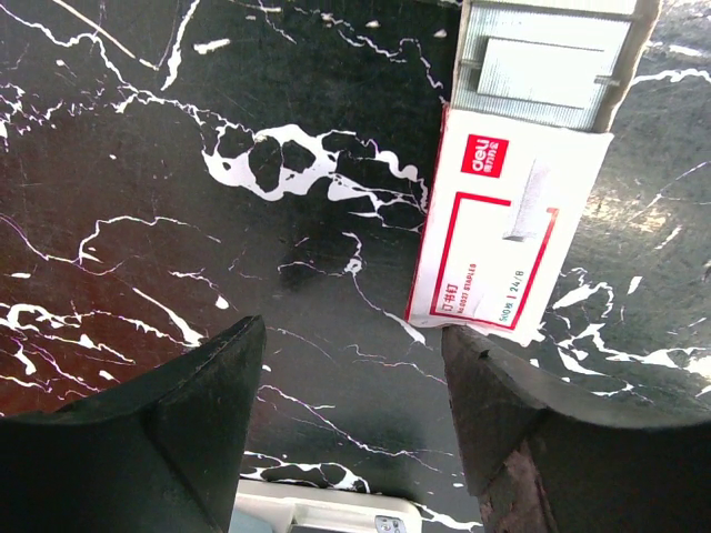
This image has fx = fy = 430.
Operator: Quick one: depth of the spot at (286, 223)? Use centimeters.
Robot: 14.4 cm
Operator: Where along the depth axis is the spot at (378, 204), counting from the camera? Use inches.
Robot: 5.3 in
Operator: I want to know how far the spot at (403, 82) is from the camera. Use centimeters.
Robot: 11.4 cm
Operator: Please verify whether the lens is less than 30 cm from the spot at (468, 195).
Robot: yes
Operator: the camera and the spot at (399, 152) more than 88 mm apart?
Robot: yes
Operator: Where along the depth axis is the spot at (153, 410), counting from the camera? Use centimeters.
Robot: 7.1 cm
